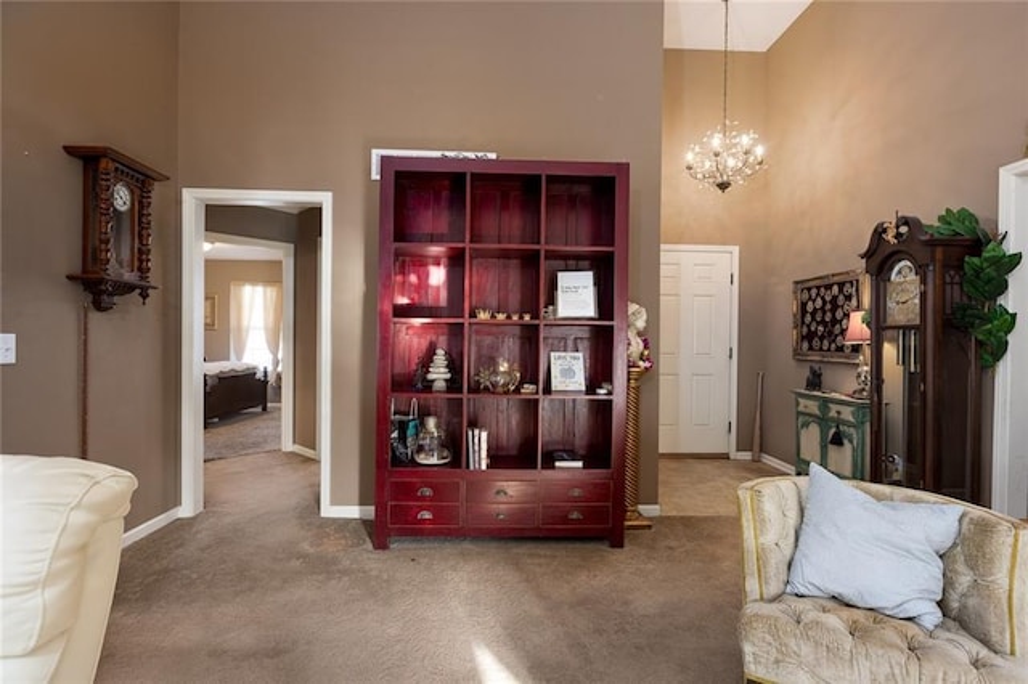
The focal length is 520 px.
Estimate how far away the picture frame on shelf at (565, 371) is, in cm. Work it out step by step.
Opposite edges: (568, 351), (568, 392)
Physical span ≈ 26.3 cm
Span in the image = 392 - 351 = 41 px
Depth = focal length × physical span / span in the image = 520 × 26.3 / 41 = 333.6 cm
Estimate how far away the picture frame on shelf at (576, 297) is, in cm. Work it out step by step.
Opposite edges: (576, 270), (576, 318)
Physical span ≈ 30.3 cm
Span in the image = 318 - 270 = 48 px
Depth = focal length × physical span / span in the image = 520 × 30.3 / 48 = 328.2 cm
